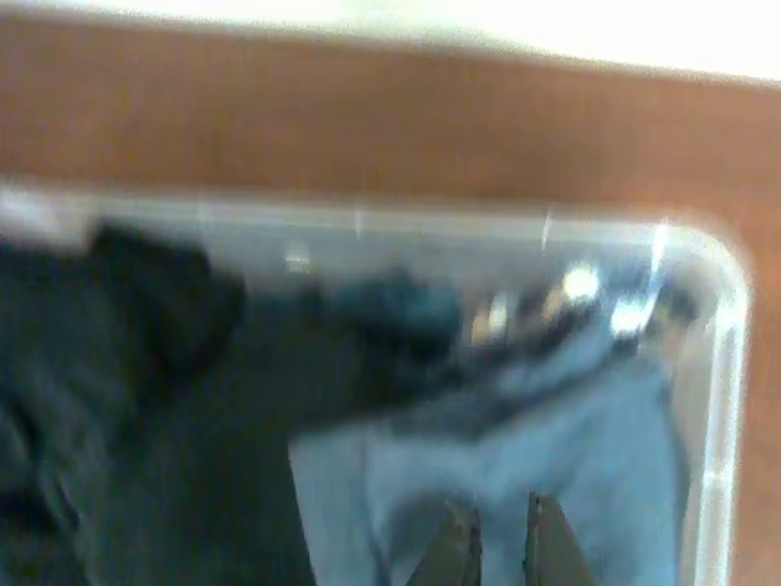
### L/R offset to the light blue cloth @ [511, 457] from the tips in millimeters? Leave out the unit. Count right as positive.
11

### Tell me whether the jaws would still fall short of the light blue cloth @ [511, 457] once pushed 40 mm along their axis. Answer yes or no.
Yes

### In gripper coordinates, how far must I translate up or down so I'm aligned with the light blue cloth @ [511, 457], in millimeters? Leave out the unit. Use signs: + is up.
-63

